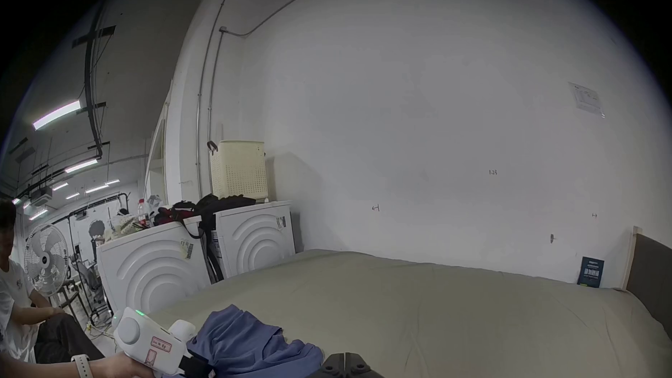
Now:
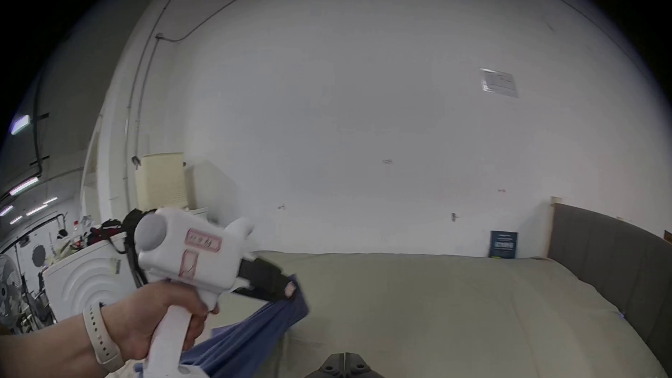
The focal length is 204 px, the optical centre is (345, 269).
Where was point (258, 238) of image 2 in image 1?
[345, 237]
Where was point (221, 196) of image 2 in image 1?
[305, 190]
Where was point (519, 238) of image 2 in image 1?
[604, 267]
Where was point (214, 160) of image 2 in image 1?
[299, 152]
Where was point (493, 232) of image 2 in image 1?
[584, 259]
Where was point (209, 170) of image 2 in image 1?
[292, 162]
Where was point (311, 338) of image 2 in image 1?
[451, 365]
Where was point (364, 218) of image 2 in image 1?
[465, 230]
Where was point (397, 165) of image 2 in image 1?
[502, 177]
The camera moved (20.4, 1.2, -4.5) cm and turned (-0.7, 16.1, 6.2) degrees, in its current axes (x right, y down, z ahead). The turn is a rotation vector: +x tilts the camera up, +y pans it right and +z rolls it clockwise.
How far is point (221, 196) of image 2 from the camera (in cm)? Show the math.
In image 1: (305, 190)
Lens distortion: too large to triangulate
Depth ~ 128.3 cm
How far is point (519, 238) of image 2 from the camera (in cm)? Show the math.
In image 1: (604, 267)
Lens distortion: too large to triangulate
Depth ~ 85.4 cm
